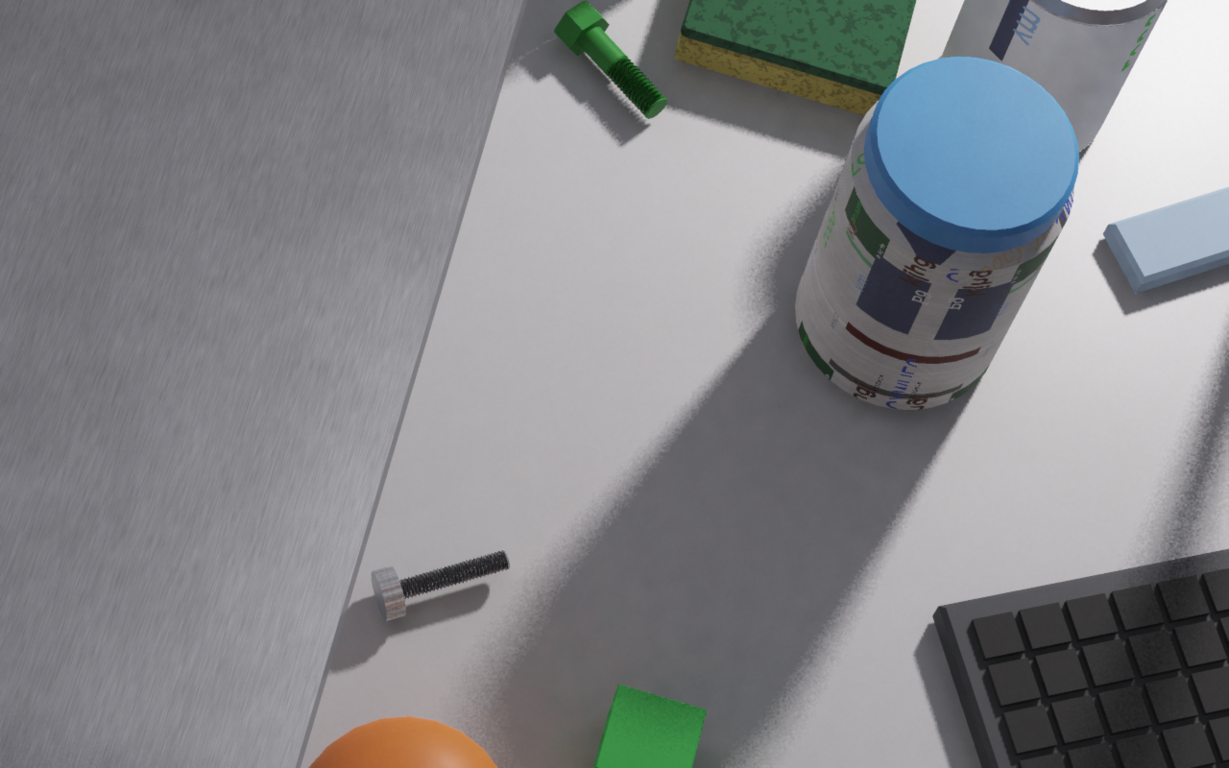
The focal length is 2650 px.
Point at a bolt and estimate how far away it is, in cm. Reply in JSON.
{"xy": [441, 578], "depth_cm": 98.2}
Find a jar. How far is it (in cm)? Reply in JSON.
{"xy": [936, 231], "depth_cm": 93.6}
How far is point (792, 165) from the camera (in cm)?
109.9
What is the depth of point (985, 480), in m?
1.04
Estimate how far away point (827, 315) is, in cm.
102.1
